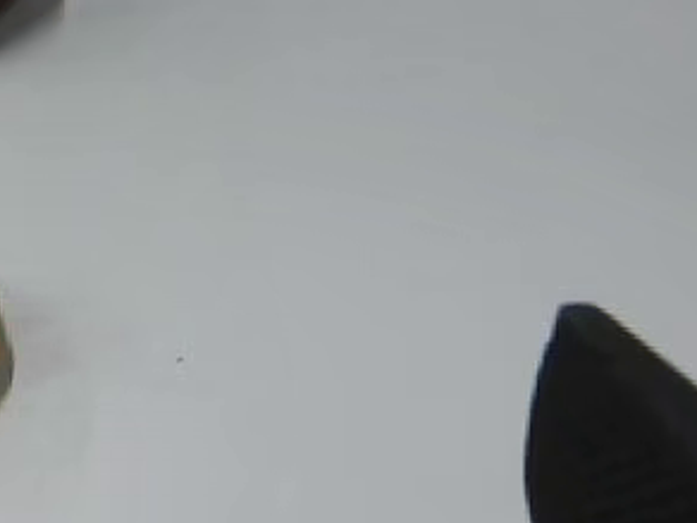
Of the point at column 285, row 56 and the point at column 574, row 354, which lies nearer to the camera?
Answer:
point at column 574, row 354
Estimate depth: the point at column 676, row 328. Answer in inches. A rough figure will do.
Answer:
15
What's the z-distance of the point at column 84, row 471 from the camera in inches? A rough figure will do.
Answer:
14
